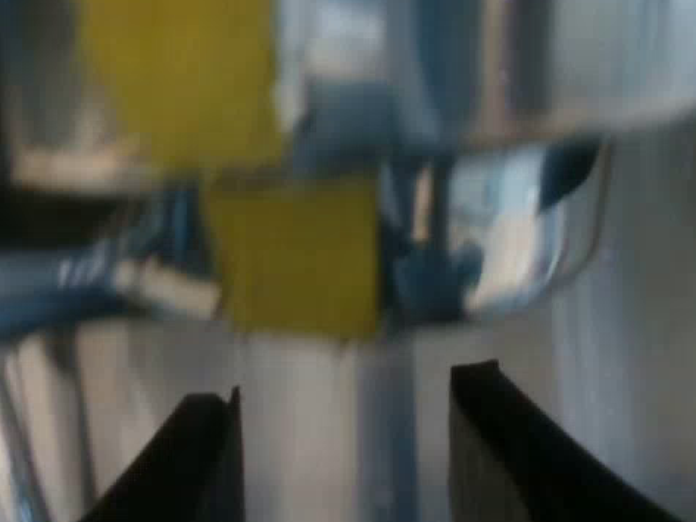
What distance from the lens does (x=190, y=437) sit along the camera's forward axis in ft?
0.30

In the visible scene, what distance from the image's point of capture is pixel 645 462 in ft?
0.61

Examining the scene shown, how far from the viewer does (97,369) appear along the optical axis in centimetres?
18.7

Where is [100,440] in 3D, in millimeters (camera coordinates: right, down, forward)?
(-53, 38, 192)

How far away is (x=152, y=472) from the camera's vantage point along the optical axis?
0.282ft

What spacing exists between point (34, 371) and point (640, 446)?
0.408 feet

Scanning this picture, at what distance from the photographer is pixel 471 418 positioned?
0.317 feet

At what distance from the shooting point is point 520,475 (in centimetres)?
8.4

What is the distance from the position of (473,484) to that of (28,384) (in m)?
0.12

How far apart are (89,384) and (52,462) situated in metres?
0.02

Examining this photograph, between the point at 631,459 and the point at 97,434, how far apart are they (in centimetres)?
11.1

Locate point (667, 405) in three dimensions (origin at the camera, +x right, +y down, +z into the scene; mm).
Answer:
(64, 29, 183)

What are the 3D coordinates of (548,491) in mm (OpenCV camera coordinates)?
(18, 20, 80)

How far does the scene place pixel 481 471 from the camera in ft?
0.31

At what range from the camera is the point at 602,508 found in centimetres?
7.6

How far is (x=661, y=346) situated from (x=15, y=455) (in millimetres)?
132

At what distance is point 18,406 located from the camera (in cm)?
18.4

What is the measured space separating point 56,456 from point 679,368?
129 mm
